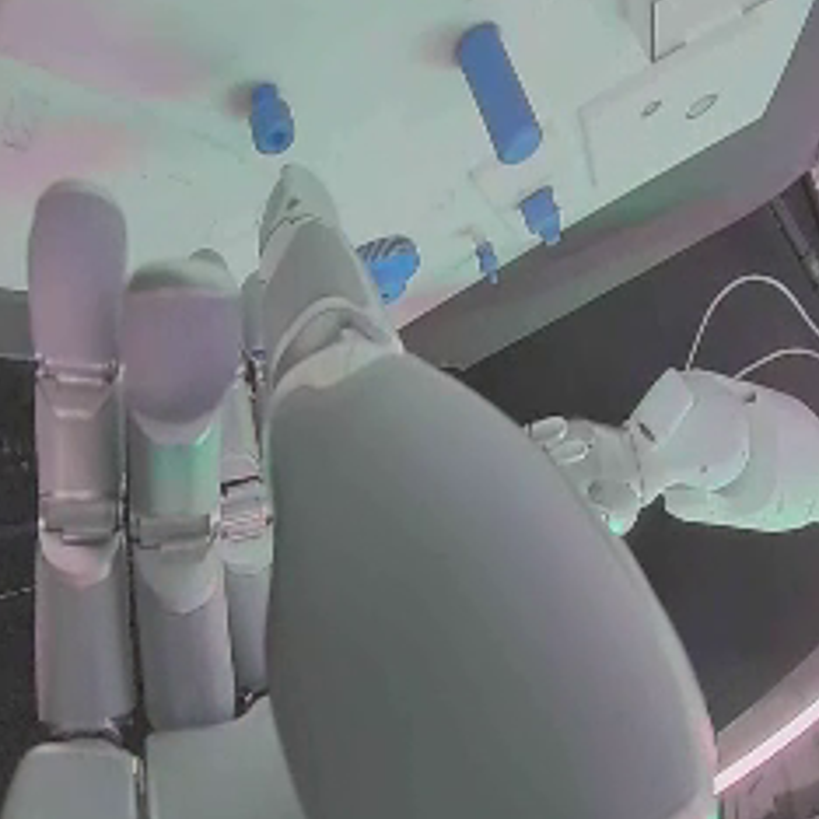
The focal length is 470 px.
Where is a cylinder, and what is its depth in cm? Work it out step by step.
Pixel: (484, 61)
Edge pixels: (473, 31), (526, 160)
Size in pixels = √((526 - 473)² + (160 - 31)²) = 139 px
Physical size ≈ 4.2 cm
Distance from the camera = focal length × physical size / size in pixels = 470 × 4.2 / 139 = 14.2 cm
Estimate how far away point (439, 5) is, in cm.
13.6
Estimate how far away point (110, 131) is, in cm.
13.1
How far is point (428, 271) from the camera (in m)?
0.366
